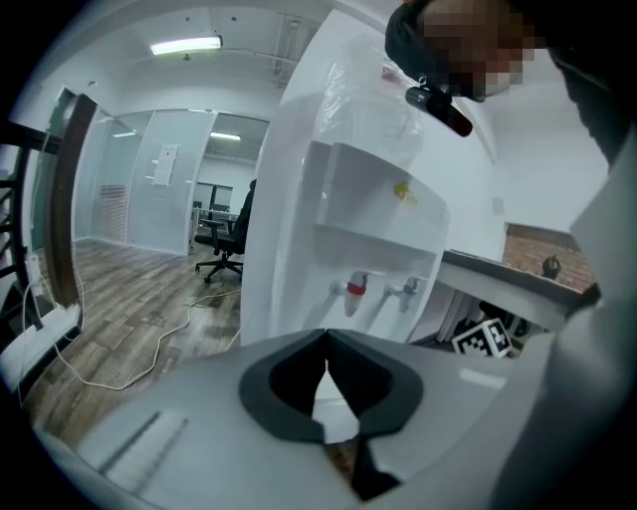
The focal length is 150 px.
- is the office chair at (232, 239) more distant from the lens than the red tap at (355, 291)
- Yes.
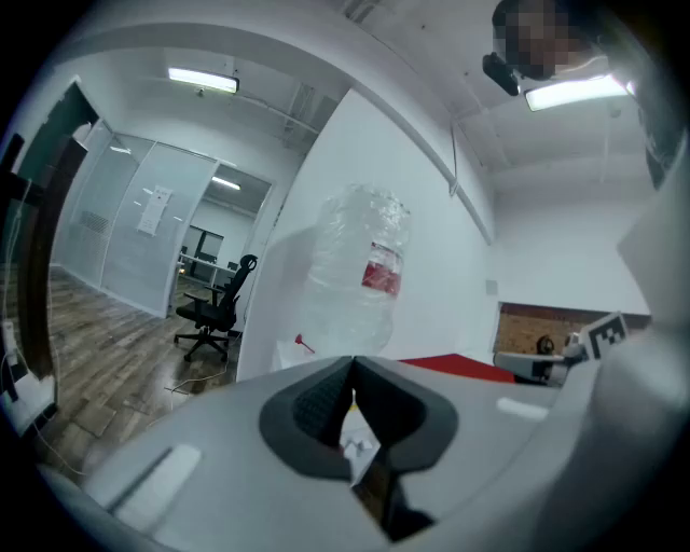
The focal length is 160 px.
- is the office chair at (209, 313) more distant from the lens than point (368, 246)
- Yes.
